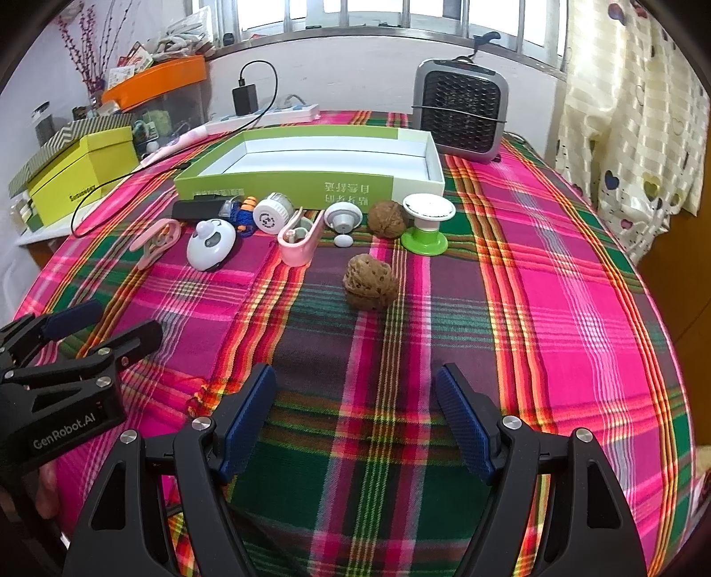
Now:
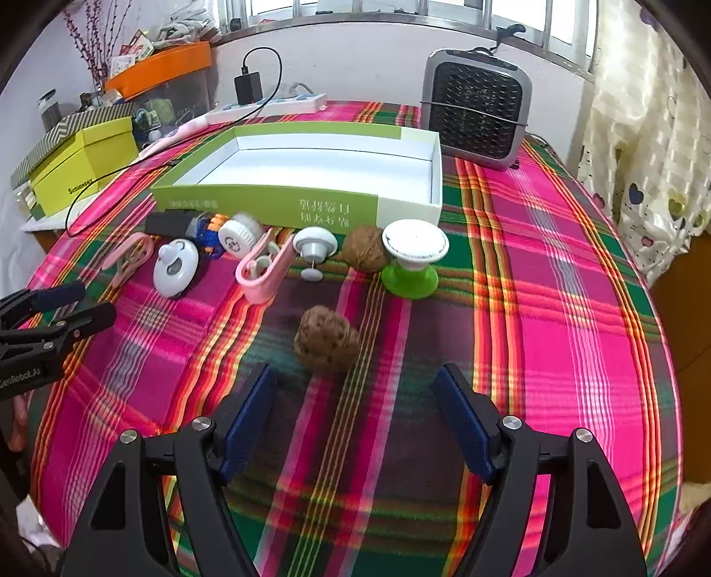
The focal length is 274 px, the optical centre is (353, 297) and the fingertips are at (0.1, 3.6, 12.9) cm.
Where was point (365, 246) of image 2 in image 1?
[388, 214]
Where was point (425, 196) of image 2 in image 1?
[427, 180]
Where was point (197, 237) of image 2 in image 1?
[230, 217]
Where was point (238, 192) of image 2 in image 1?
[267, 178]
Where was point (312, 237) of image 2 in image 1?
[342, 209]
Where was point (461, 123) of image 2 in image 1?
[448, 123]
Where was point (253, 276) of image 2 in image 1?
[294, 241]
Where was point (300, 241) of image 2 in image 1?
[332, 213]
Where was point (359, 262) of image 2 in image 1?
[384, 227]
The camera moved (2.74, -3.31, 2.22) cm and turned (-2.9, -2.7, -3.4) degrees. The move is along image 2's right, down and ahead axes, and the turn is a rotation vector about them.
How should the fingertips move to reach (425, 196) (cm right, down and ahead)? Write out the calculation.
Match in image 1: (427, 180)
Lens distortion: too large to triangulate
Depth by eye ≈ 20.9 cm
Right of the camera ≈ 5.9 cm
Down from the camera ≈ -8.3 cm
Offset = (right, down, depth) - fingertips = (5.9, -8.3, 20.9) - (0.1, 3.6, 12.9) = (5.8, -11.9, 8.0) cm
Between the fingers? no
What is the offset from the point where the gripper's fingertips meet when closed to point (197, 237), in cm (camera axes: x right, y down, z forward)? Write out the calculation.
Match in image 1: (230, 217)
Lens distortion: too large to triangulate
Depth by eye ≈ 15.9 cm
Right of the camera ≈ -10.5 cm
Down from the camera ≈ -4.0 cm
Offset = (right, down, depth) - fingertips = (-10.5, -4.0, 15.9) - (0.1, 3.6, 12.9) = (-10.6, -7.6, 3.0) cm
Between the fingers? no
